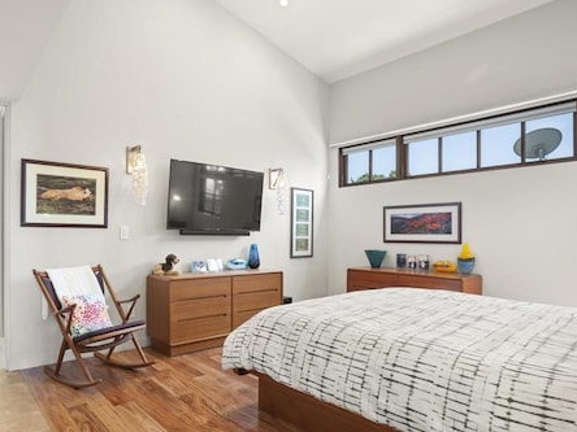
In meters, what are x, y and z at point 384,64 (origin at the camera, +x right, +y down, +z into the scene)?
(1.21, -1.93, 5.15)

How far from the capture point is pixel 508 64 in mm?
4133

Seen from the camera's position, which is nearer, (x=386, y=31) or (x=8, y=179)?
(x=8, y=179)

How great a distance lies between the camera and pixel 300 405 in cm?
208

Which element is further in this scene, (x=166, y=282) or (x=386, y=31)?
(x=386, y=31)

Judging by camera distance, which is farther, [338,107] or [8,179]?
[338,107]

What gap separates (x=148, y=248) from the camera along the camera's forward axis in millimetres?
3805

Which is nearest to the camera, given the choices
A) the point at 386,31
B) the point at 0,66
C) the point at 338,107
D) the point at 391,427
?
the point at 391,427

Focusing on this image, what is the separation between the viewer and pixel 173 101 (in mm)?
4058

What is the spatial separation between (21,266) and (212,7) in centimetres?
338

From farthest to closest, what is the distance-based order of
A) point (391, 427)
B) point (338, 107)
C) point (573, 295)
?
point (338, 107) > point (573, 295) > point (391, 427)

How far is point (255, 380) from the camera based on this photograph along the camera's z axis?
281cm

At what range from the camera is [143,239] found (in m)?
3.77

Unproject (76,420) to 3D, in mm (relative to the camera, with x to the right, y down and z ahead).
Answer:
(-1249, 1205, 2141)

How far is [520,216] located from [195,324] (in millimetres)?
3347

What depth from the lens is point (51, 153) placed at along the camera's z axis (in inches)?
128

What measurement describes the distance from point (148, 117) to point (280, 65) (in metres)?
2.07

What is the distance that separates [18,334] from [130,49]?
2.76m

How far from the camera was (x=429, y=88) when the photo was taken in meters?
4.71

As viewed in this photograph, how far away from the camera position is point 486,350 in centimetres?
152

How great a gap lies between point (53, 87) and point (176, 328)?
7.68 ft

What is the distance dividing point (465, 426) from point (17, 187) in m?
3.44

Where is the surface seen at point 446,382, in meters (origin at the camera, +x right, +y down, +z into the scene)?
(0.58, 0.62, 1.44)
